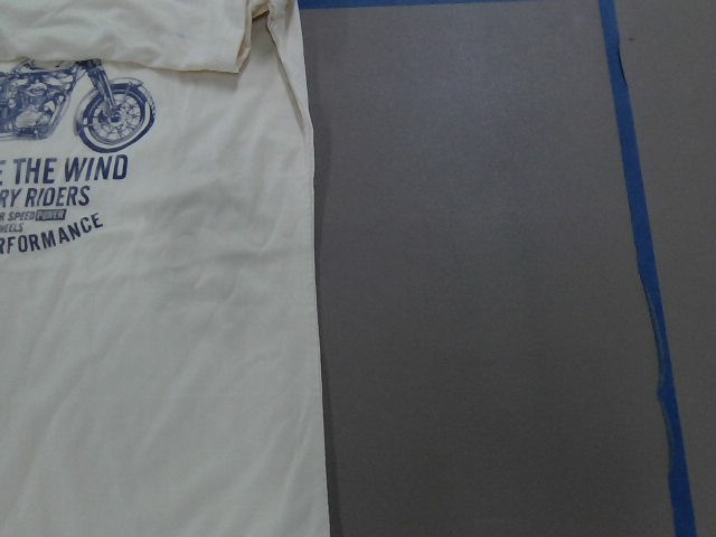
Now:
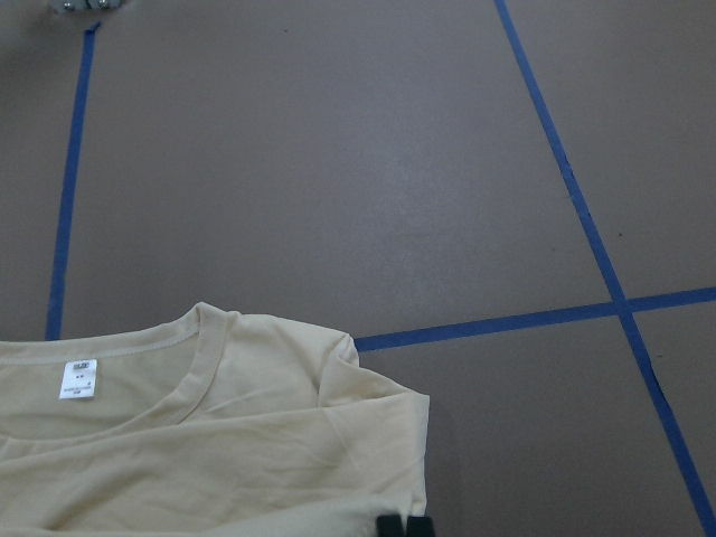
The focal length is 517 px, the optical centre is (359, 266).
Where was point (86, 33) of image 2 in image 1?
out of view
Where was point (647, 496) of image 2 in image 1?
[577, 154]
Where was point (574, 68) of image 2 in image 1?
out of view
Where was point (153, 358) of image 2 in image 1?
out of view
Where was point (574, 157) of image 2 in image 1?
out of view
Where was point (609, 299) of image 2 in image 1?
out of view
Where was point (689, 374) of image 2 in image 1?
[659, 57]
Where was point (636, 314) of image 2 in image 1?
out of view
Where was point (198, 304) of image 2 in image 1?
out of view
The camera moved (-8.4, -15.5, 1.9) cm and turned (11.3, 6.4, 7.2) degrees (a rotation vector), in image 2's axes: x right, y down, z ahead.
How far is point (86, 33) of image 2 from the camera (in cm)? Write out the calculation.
In image 1: out of view, so can't triangulate
Depth ~ 49.2 cm
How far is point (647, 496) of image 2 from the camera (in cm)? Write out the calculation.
In image 1: (577, 154)
Lens distortion: small
Corrected for the turn = (577, 154) rotated by (-11.3, -6.4, -7.2) degrees = (499, 239)
Shift in y = 239 - 496 = -257 px
Pixels from centre = 239 - 266 = -27 px
Depth = (focal length * move down - pixels from centre * move ahead) / shift = (517 * (-15.5) - (-27) * 1.9) / (-257) = (-8013.5 - (-51.3)) / (-257) = -7962.2 / (-257) = 31.0 cm
